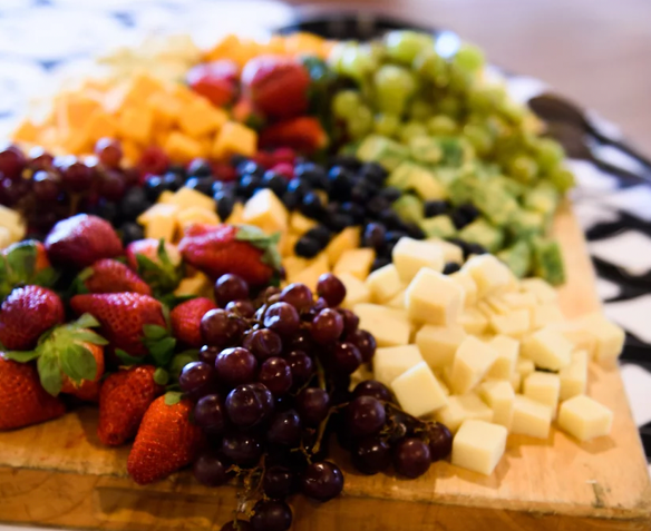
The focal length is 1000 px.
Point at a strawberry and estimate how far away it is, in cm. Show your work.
Location: (232, 252)
Opposite edges: (181, 242), (279, 262)
Span in pixels = sqrt((279 - 181)^2 + (262 - 242)^2) = 100 px
Real span: about 3.9 cm
Depth = focal length * real span / span in pixels = 1000 * 3.9 / 100 = 39.0 cm
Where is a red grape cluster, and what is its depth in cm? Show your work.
Location: (293, 401)
Opposite edges: (215, 283), (362, 472)
Span in pixels = sqrt((362 - 215)^2 + (472 - 283)^2) = 239 px
Real span: about 8.4 cm
Depth = focal length * real span / span in pixels = 1000 * 8.4 / 239 = 35.1 cm
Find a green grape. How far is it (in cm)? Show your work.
Location: (407, 45)
Opposite edges: (387, 47), (433, 41)
Span in pixels = sqrt((433 - 387)^2 + (47 - 41)^2) = 46 px
Real span: about 2.5 cm
Depth = focal length * real span / span in pixels = 1000 * 2.5 / 46 = 54.3 cm
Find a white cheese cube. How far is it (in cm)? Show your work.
Location: (434, 298)
Opposite edges: (409, 284), (459, 316)
Span in pixels = sqrt((459 - 409)^2 + (316 - 284)^2) = 59 px
Real span: about 2.3 cm
Depth = focal length * real span / span in pixels = 1000 * 2.3 / 59 = 39.0 cm
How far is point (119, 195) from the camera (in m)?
0.437
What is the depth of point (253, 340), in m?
0.346
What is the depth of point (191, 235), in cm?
40.5
